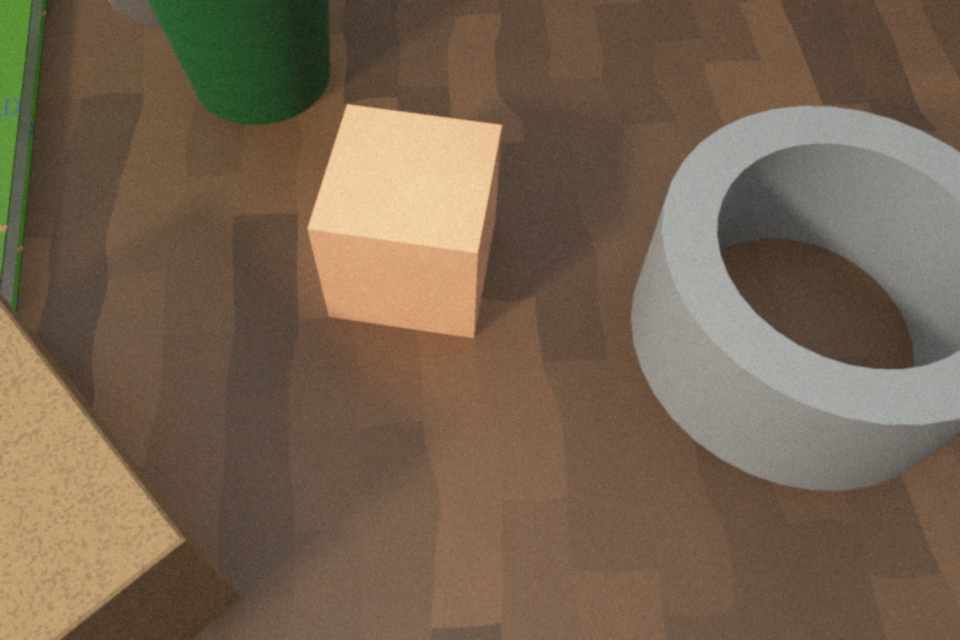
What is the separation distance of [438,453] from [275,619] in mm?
64

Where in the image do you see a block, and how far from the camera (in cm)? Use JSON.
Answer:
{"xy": [407, 219], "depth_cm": 23.7}

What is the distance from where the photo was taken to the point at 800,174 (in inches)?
10.51

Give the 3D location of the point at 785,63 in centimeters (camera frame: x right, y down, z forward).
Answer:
(12.2, -10.2, 34.0)

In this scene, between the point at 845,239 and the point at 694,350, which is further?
the point at 845,239

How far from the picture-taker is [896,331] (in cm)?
27.8

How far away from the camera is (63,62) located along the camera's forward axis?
33.0cm

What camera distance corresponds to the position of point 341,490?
9.69 inches

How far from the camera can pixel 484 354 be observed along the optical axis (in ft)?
0.885

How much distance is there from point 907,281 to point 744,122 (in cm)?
7.7

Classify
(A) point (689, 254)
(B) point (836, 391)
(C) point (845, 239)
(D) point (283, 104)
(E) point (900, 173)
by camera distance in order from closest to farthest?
(B) point (836, 391) < (A) point (689, 254) < (E) point (900, 173) < (C) point (845, 239) < (D) point (283, 104)

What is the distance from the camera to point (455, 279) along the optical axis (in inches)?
9.64

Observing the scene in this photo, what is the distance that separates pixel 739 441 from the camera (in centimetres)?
24.1

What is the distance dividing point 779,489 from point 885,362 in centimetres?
6.0

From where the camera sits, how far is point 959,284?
0.251 m

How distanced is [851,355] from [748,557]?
7.8 centimetres

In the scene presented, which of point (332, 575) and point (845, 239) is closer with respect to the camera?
point (332, 575)

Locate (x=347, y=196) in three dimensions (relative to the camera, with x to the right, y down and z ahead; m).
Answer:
(-0.037, -0.035, 0.241)
